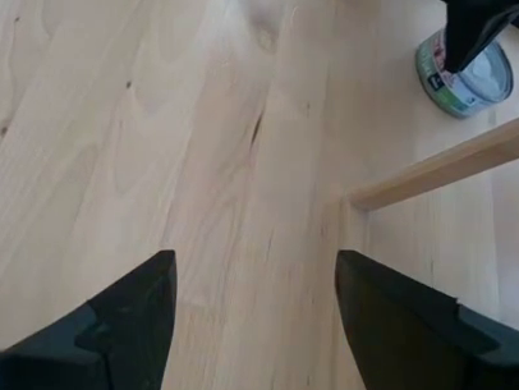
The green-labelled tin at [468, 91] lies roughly 0.35 metres from the fingertips.
